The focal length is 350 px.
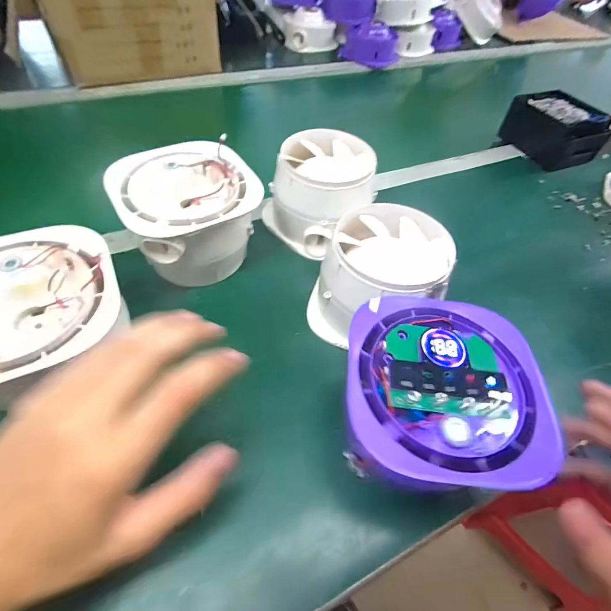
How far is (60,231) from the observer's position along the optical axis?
302 mm

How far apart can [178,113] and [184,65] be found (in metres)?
0.177

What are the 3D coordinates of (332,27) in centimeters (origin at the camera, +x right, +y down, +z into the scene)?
(6.7, -67.9, 85.2)

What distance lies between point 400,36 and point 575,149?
0.533 metres

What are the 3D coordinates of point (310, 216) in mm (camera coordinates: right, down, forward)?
(5, -105, 411)

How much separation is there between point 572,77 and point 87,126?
1.747 metres

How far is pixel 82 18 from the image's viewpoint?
576 mm

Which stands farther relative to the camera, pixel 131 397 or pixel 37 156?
pixel 37 156

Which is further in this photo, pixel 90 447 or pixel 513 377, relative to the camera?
pixel 513 377

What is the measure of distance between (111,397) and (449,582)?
113.0 cm

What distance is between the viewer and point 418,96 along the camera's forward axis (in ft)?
4.021

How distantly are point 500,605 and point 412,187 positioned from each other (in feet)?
3.341

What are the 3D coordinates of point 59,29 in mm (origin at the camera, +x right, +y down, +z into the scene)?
(-407, -459, 578)

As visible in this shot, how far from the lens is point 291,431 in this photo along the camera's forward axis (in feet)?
1.230

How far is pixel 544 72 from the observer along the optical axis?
55.58 inches

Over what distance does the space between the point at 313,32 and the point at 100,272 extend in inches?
33.98

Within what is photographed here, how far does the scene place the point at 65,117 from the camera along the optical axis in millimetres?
900

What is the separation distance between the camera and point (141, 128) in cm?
93.7

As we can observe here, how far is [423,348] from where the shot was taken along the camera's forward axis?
25.6 centimetres

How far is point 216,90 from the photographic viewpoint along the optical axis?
793 mm

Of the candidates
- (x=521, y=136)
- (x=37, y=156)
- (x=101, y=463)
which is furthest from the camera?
(x=37, y=156)

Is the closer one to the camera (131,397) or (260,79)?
(131,397)

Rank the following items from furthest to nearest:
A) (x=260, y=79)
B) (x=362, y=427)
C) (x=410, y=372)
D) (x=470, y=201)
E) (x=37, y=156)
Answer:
(x=37, y=156) → (x=260, y=79) → (x=470, y=201) → (x=410, y=372) → (x=362, y=427)
